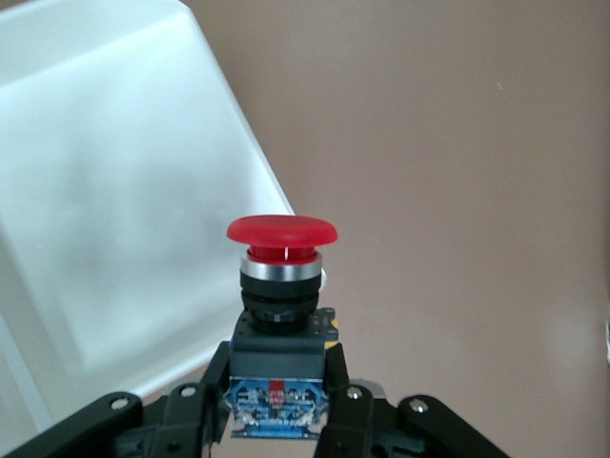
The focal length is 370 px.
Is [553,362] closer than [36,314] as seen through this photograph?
No

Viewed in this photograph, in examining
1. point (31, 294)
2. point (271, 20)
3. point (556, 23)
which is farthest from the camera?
point (556, 23)

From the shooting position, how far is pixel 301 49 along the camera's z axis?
464 millimetres

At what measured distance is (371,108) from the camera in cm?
46.8

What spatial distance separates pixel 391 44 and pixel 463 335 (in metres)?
0.383

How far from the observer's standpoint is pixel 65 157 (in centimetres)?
29.7

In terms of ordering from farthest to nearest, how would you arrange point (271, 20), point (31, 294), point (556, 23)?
1. point (556, 23)
2. point (271, 20)
3. point (31, 294)

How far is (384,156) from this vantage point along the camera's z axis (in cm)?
46.5

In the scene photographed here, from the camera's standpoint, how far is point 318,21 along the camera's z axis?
1.536 ft

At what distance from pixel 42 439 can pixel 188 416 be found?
0.119ft

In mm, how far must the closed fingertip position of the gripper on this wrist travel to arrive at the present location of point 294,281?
56

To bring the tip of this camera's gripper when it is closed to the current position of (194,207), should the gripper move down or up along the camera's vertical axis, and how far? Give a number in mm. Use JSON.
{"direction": "up", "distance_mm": 79}

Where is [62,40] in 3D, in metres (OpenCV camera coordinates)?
(-0.193, -0.150, 0.288)

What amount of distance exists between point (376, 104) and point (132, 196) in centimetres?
31.5

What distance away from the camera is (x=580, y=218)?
485 mm

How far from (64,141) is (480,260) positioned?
46.6 cm

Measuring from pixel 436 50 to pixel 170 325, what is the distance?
459 millimetres

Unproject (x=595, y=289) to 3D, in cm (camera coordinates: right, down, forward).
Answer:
(37.9, 7.8, 48.1)

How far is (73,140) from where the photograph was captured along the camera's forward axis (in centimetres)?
29.8

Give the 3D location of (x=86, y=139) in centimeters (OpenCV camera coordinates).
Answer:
(-18.1, -7.4, 29.9)

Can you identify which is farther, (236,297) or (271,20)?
(271,20)

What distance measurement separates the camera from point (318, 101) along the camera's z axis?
0.462 m

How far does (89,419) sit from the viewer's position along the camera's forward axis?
0.337 feet

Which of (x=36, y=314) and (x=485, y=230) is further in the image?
(x=485, y=230)

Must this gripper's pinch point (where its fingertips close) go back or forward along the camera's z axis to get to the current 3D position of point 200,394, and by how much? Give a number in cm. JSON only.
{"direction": "back", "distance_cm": 4.8}

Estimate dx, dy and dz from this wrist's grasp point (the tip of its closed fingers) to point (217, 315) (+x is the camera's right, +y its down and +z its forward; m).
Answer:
(-0.064, 0.011, 0.145)

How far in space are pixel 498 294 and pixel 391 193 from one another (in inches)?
7.46
